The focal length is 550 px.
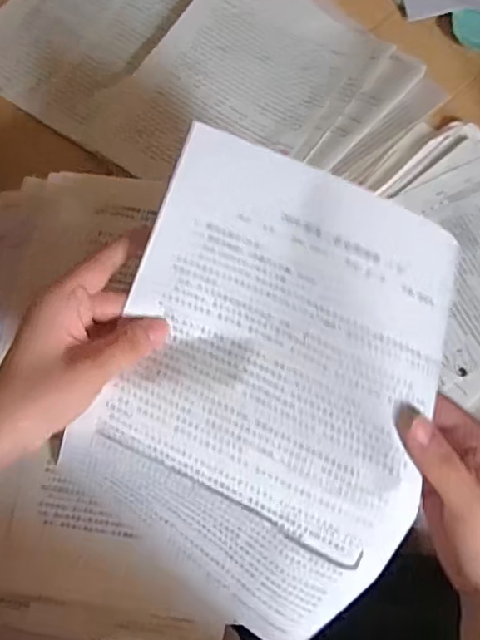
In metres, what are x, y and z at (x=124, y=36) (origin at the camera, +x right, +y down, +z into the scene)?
(-0.133, -0.328, 0.594)

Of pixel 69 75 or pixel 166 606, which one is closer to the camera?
pixel 166 606

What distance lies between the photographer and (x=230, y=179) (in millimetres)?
285

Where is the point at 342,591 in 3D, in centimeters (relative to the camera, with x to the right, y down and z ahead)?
(5.5, 15.0, 33.3)

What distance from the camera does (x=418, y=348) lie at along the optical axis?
0.304 meters

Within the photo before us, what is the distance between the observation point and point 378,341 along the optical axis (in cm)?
30.0

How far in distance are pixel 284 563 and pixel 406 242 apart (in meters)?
0.191

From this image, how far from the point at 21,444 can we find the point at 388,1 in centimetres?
63.2

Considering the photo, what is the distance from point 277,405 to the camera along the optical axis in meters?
0.310

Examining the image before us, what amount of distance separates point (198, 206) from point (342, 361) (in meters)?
0.113

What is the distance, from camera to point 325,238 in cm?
29.1

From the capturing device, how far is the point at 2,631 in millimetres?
359

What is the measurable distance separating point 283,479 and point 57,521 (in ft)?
0.542

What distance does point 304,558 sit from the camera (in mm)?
328

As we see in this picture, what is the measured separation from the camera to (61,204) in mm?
397

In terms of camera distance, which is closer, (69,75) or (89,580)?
(89,580)

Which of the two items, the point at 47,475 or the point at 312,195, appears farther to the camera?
the point at 47,475

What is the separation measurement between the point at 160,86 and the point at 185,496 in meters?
0.432

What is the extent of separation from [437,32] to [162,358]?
55.0 cm

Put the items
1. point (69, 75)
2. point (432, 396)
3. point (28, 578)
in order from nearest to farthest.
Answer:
point (432, 396)
point (28, 578)
point (69, 75)

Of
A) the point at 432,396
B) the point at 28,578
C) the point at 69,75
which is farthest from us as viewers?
the point at 69,75

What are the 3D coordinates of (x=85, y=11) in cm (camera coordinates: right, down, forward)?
(-18.2, -36.4, 59.7)

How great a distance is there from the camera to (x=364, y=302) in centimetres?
29.6
